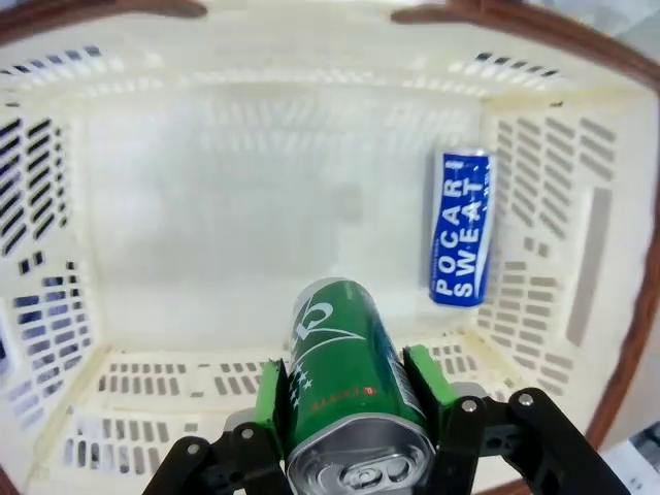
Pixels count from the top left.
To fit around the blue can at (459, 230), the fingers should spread 2 in.
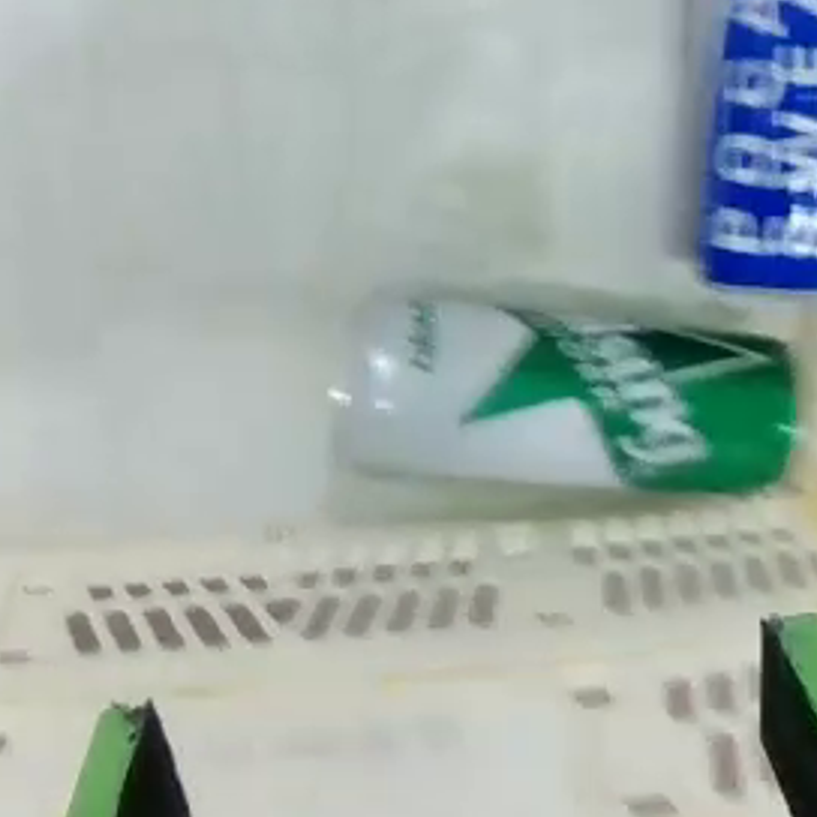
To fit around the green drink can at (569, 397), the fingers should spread 2 in.
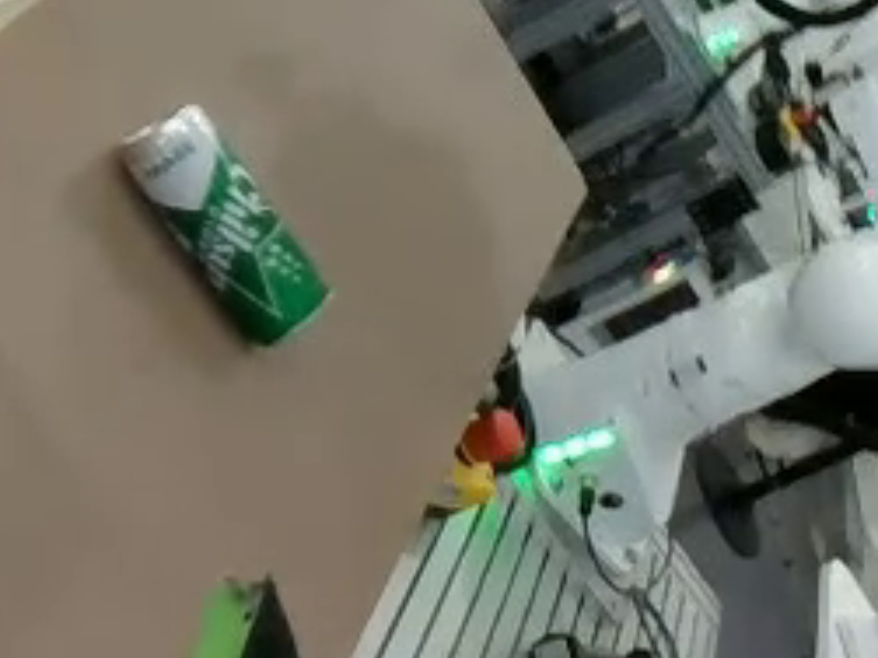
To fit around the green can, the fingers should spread 2 in.
